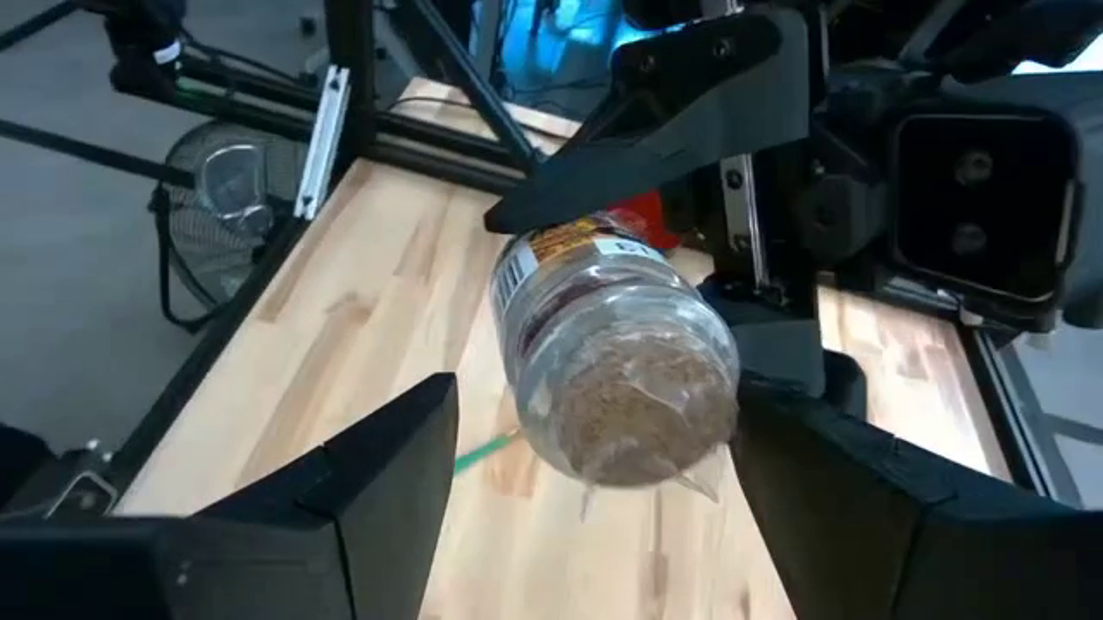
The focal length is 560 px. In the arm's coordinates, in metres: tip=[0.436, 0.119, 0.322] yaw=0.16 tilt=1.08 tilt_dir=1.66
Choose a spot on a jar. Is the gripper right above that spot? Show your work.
Jar: at (614, 338)
Where the gripper would land: (603, 402)
Error right in the image ~ -0.003 m
Error up in the image ~ -0.001 m
Image right, in the arm's axes = (cos(yaw), sin(yaw)) = (cos(0.16), sin(0.16)) = (0.987, 0.159)
Image up, in the arm's axes = (-sin(yaw), cos(yaw)) = (-0.159, 0.987)
Move = error right * image right + error up * image up = -0.003 * (0.987, 0.159) + (-0.001) * (-0.159, 0.987) = (-0.003, -0.001) m
Goal = tip + move = (0.436, 0.119) + (-0.003, -0.001) = (0.433, 0.118) m
Length of the move = sqrt((-0.003)**2 + (-0.001)**2) = 0.003 m
Lined up (within 0.02 m)? 0.003 < 0.02, so yes
